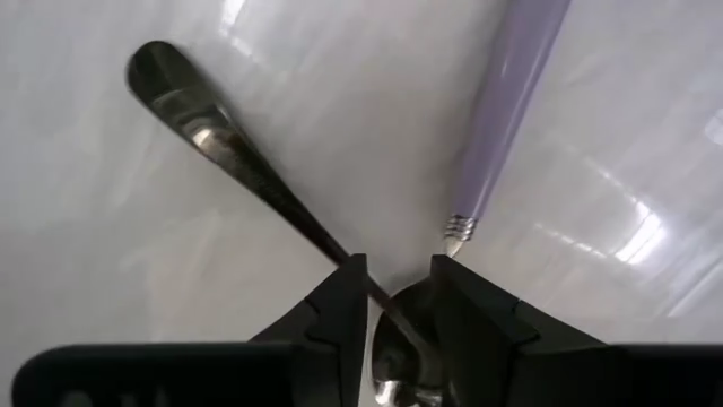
In the end effector frame, the vertical misalignment between the approach axis and the dark shiny spoon at pixel (226, 143) is 3.3 cm up.
The approach-axis offset between the TCP and the dark shiny spoon at pixel (226, 143) is 3.1 cm.
Measured sideways from the fingers, the position of the dark shiny spoon at pixel (226, 143) is 5.9 cm left.
